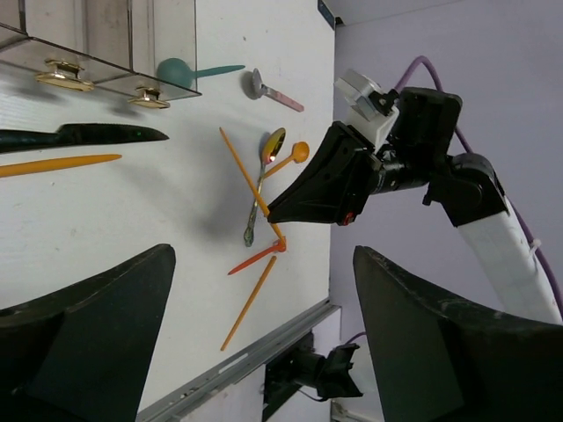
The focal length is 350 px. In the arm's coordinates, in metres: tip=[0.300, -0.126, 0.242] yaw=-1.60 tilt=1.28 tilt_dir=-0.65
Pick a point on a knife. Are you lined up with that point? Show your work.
Knife: at (76, 134)
Going straight down, the gripper lands: left of the picture
Gap right in the picture ~ 0.053 m
Gap up in the picture ~ 0.089 m
Picture right, in the arm's axes = (cos(yaw), sin(yaw)) = (cos(-1.60), sin(-1.60)) = (-0.029, -1.000)
Picture up, in the arm's axes = (-sin(yaw), cos(yaw)) = (1.000, -0.029)
Move = gap right * picture right + gap up * picture up = 0.053 * (-0.029, -1.000) + 0.089 * (1.000, -0.029) = (0.087, -0.056) m
Target = tip + move = (0.300, -0.126) + (0.087, -0.056) = (0.387, -0.182) m
Distance to move = sqrt(0.087**2 + (-0.056)**2) = 0.103 m
Lined up (within 0.02 m)? 0.103 >= 0.02, so no
